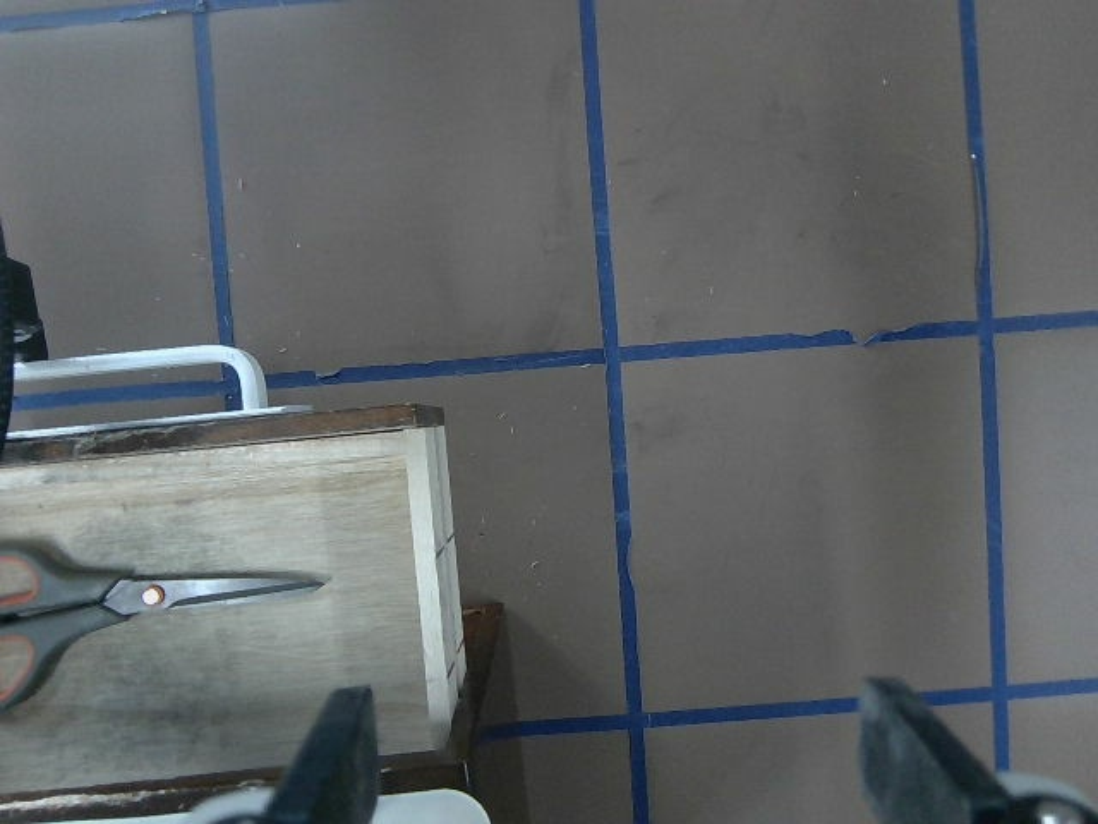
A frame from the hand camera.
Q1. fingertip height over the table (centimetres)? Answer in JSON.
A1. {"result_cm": 35.4}

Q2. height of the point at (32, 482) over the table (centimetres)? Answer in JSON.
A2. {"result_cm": 16.0}

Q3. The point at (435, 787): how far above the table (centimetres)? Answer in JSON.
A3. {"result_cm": 21.5}

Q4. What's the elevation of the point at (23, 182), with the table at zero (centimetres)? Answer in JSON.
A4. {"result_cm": 0.0}

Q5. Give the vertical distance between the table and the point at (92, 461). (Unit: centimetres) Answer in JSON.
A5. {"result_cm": 16.0}

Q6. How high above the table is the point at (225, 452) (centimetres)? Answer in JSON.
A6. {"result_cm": 15.9}

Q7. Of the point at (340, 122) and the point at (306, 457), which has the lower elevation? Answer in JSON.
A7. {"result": "point at (340, 122)"}

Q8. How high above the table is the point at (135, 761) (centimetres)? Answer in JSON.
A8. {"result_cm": 15.2}

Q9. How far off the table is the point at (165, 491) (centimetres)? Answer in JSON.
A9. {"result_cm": 15.9}

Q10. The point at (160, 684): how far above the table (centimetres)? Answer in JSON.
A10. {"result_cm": 15.1}

